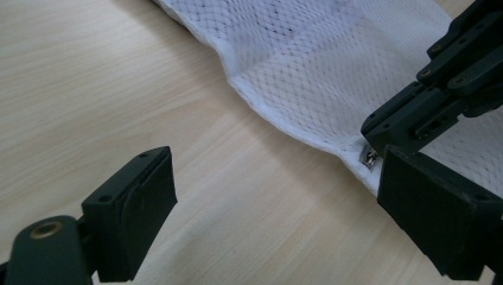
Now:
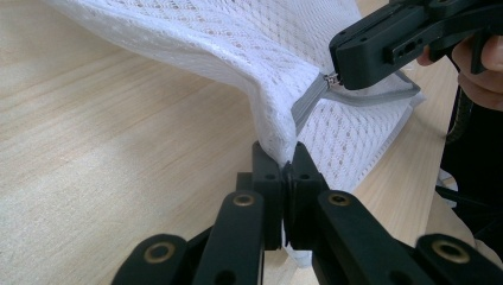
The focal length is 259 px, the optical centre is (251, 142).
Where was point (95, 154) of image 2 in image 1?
[271, 164]
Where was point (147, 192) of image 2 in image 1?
[305, 187]
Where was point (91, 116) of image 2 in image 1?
[265, 140]
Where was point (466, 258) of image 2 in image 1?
on the gripper
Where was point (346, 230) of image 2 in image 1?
on the gripper
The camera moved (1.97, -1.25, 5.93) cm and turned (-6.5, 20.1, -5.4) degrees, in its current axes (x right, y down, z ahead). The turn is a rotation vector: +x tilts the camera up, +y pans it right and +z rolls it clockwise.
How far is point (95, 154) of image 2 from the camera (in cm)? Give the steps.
Same point in image 1: (271, 164)
Lens distortion: small
Without the rotation = (271, 164) rotated by (6.5, -20.1, 5.4) degrees = (178, 132)
Disparity in x = 178 − 95 = 83 px
Pixels from centre = 178 − 251 = -73 px
Depth = (focal length × move right − pixels from centre × move ahead) ÷ disparity = (259 × 1.97 − (-73) × 5.93) ÷ 83 = (510.23 − (-432.89)) ÷ 83 = 943.12 ÷ 83 = 11.4 cm
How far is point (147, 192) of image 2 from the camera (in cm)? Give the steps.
Same point in image 1: (305, 187)
Lens distortion: small
Without the rotation = (305, 187) rotated by (6.5, -20.1, 5.4) degrees = (210, 157)
Disparity in x = 210 − 147 = 63 px
Pixels from centre = 210 − 251 = -41 px
Depth = (focal length × move right − pixels from centre × move ahead) ÷ disparity = (259 × 1.97 − (-41) × 5.93) ÷ 63 = (510.23 − (-243.13)) ÷ 63 = 753.36 ÷ 63 = 12.0 cm
